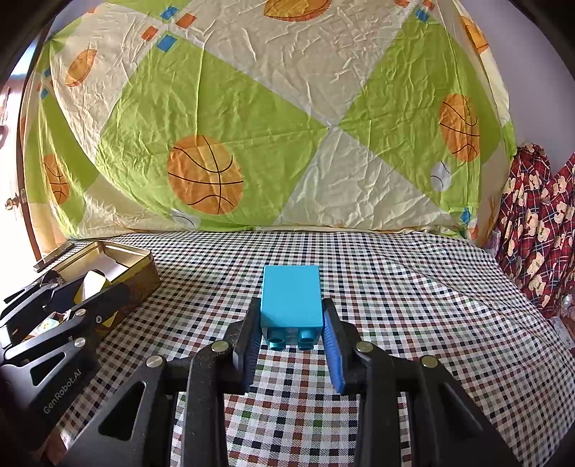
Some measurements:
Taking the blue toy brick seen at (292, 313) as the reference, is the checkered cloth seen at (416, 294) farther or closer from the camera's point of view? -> farther
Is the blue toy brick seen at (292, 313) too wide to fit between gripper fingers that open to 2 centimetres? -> yes
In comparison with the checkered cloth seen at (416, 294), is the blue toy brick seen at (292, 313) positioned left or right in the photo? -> left
